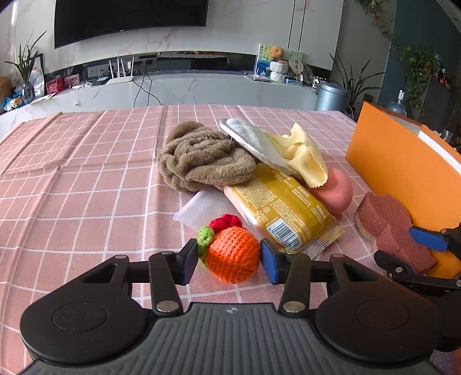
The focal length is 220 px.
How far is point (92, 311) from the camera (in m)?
0.051
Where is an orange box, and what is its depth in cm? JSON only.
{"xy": [403, 173], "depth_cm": 22.3}
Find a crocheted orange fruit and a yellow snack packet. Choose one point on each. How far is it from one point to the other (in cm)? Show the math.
Crocheted orange fruit: pixel (233, 254), depth: about 12.4 cm
Yellow snack packet: pixel (285, 208), depth: about 18.9 cm
Offset in the image plane: about 5.2 cm
Depth offset = 18.9 - 12.4 = 6.5 cm
Distance = sqrt(offset in the image plane^2 + depth offset^2) = sqrt(5.2^2 + 6.5^2) = 8.3 cm
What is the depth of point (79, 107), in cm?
117.1
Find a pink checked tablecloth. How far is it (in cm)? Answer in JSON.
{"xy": [72, 187], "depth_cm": 22.9}
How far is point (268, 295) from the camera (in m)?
0.158
